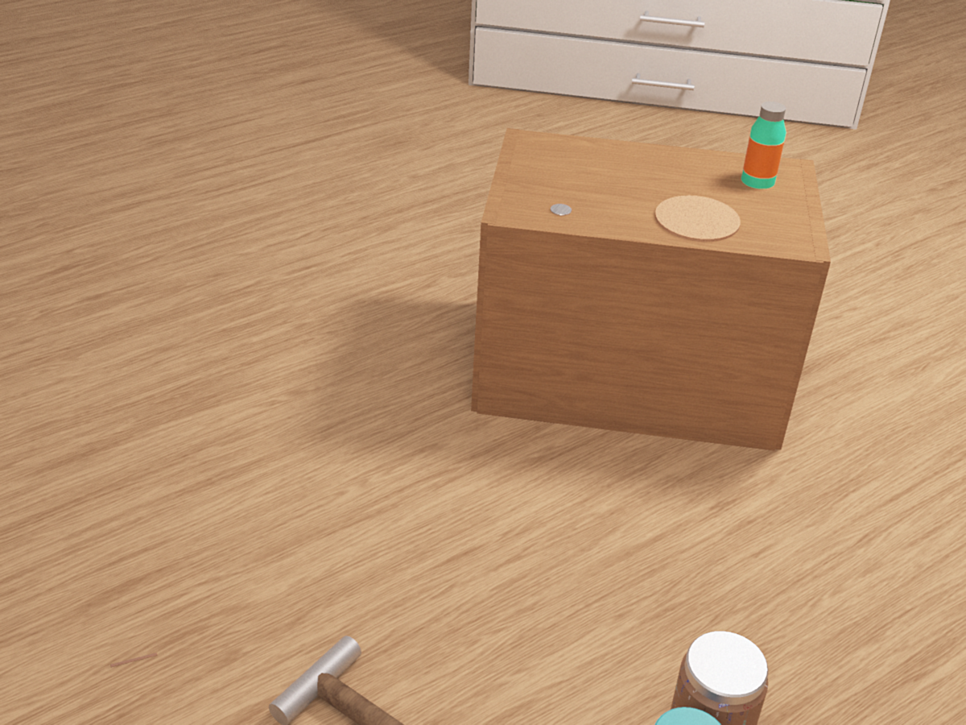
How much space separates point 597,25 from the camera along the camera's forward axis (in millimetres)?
2284

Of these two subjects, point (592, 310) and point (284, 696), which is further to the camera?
point (592, 310)

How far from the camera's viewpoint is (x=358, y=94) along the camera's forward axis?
7.727ft

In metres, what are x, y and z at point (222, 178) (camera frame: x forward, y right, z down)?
(2.067, -0.449, -0.317)

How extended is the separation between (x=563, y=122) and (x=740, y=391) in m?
0.942

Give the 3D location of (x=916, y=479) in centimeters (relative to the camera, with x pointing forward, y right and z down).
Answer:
(153.5, 55.5, 15.0)

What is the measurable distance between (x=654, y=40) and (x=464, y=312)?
81.6 centimetres

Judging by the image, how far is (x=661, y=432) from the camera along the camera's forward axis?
1574 mm

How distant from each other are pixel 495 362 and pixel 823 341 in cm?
53.5

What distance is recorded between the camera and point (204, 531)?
4.611 ft

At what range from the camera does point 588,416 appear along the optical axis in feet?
5.168

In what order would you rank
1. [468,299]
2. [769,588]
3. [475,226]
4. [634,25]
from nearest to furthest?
[769,588] → [468,299] → [475,226] → [634,25]

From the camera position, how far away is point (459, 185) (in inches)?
82.12

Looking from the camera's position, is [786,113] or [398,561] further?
[786,113]

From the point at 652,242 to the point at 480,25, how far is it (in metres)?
1.081

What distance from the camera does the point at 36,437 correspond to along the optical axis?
1.522 metres

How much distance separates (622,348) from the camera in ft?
4.928

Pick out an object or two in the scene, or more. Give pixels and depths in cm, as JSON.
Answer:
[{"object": "bottle", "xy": [765, 147], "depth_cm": 148.8}, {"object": "jar", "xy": [723, 678], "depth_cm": 111.1}]
